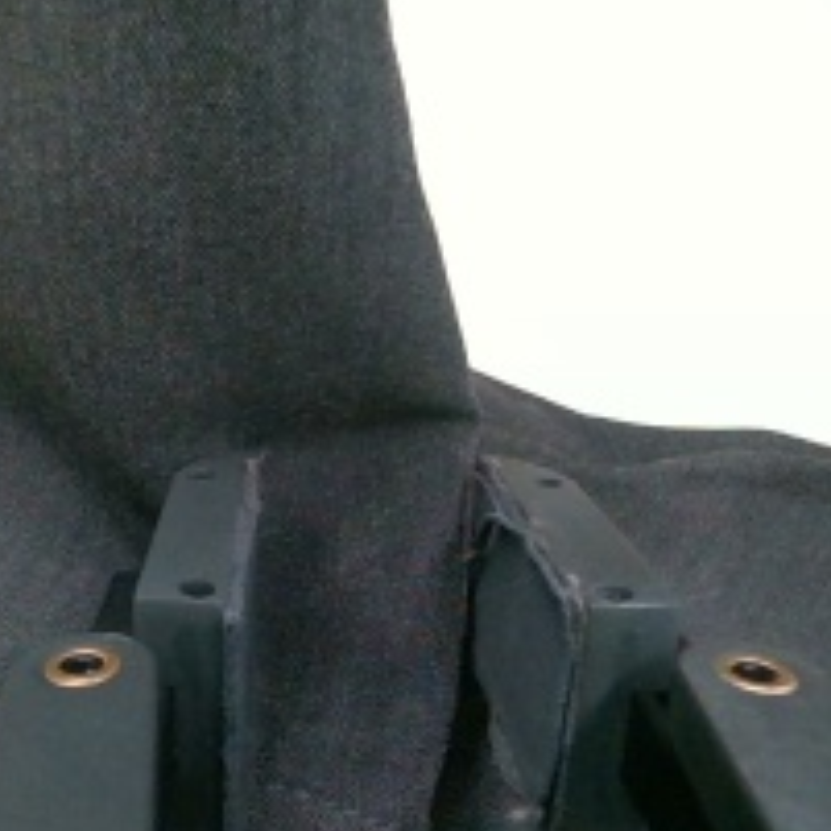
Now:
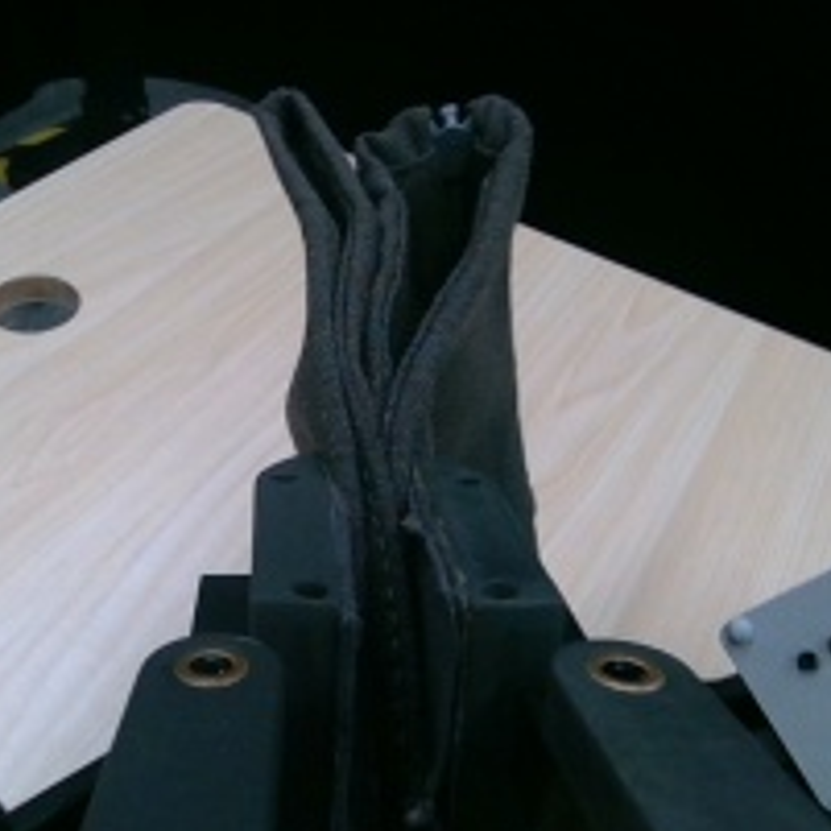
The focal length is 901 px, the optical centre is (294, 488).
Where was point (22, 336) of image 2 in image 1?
out of view
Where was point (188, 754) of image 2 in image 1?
on the gripper
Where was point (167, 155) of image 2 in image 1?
out of view
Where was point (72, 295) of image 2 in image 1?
out of view
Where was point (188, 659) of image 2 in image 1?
on the gripper
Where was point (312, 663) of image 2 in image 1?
on the gripper
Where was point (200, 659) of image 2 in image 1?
on the gripper
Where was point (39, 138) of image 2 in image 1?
out of view
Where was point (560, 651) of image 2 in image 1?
on the gripper
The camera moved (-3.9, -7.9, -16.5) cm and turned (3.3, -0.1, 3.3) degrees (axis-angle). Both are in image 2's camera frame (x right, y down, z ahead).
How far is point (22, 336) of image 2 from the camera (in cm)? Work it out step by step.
Match in image 1: out of view, so can't triangulate
Depth by eye ≈ 45.4 cm
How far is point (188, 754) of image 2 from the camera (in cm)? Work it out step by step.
Match in image 1: it moves with the camera, so can't triangulate
Depth by eye ≈ 6.2 cm
